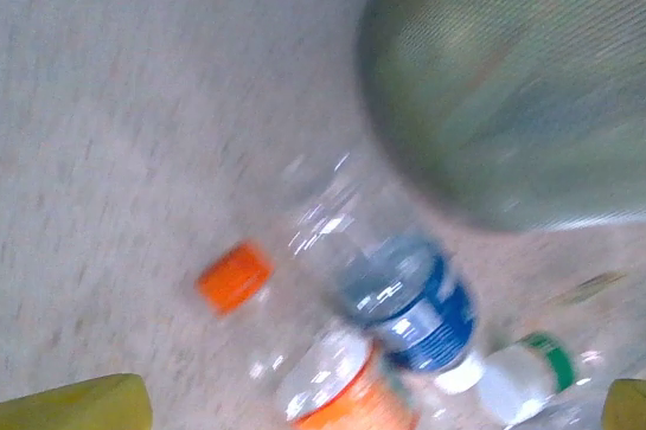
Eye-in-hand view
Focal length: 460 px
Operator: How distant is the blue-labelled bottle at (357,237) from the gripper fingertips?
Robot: 139 millimetres
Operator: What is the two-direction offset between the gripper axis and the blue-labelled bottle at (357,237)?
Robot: 9 millimetres left; 34 millimetres down
